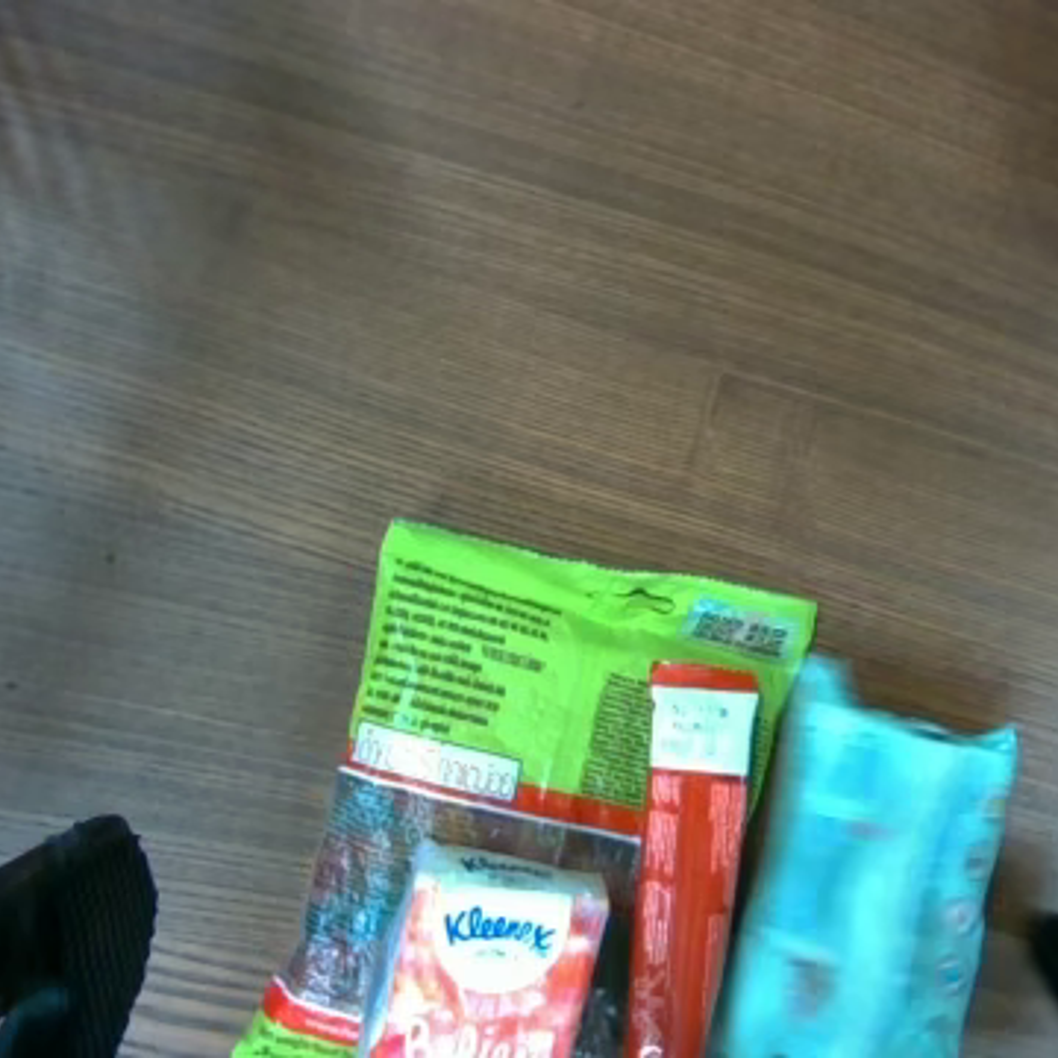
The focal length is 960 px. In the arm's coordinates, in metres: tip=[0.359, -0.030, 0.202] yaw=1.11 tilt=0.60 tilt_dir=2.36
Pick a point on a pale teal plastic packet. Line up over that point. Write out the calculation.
Pale teal plastic packet: pixel (859, 927)
Going straight down, the gripper lands at: (488, 713)
Offset right in the image ≈ 0.112 m
Offset up in the image ≈ -0.063 m
Image right, in the arm's axes = (cos(yaw), sin(yaw)) = (cos(1.11), sin(1.11)) = (0.445, 0.896)
Image up, in the arm's axes = (-sin(yaw), cos(yaw)) = (-0.896, 0.445)
Move = offset right × image right + offset up × image up = 0.112 × (0.445, 0.896) + (-0.063) × (-0.896, 0.445) = (0.106, 0.072) m
Target = tip + move = (0.359, -0.030) + (0.106, 0.072) = (0.465, 0.042) m
Distance to move = √(0.106² + 0.072²) = 0.128 m
Lined up already (within 0.02 m)? 0.128 ≥ 0.02, so no
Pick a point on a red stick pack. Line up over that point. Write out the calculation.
Red stick pack: pixel (703, 695)
Going straight down, the gripper lands at: (488, 713)
Offset right in the image ≈ 0.064 m
Offset up in the image ≈ 0.005 m
Image right, in the arm's axes = (cos(yaw), sin(yaw)) = (cos(1.11), sin(1.11)) = (0.445, 0.896)
Image up, in the arm's axes = (-sin(yaw), cos(yaw)) = (-0.896, 0.445)
Move = offset right × image right + offset up × image up = 0.064 × (0.445, 0.896) + 0.005 × (-0.896, 0.445) = (0.024, 0.060) m
Target = tip + move = (0.359, -0.030) + (0.024, 0.060) = (0.383, 0.030) m
Distance to move = √(0.024² + 0.060²) = 0.065 m
Lined up already (within 0.02 m)? 0.065 ≥ 0.02, so no
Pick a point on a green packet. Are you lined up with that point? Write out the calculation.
Green packet: pixel (521, 636)
Going straight down, the gripper lands at: (488, 713)
Offset right in the image ≈ 0.010 m
Offset up in the image ≈ 0.023 m
Image right, in the arm's axes = (cos(yaw), sin(yaw)) = (cos(1.11), sin(1.11)) = (0.445, 0.896)
Image up, in the arm's axes = (-sin(yaw), cos(yaw)) = (-0.896, 0.445)
Move = offset right × image right + offset up × image up = 0.010 × (0.445, 0.896) + 0.023 × (-0.896, 0.445) = (-0.016, 0.019) m
Target = tip + move = (0.359, -0.030) + (-0.016, 0.019) = (0.343, -0.011) m
Distance to move = √((-0.016)² + 0.019²) = 0.025 m
Lined up (within 0.02 m)? 0.025 ≥ 0.02, so no
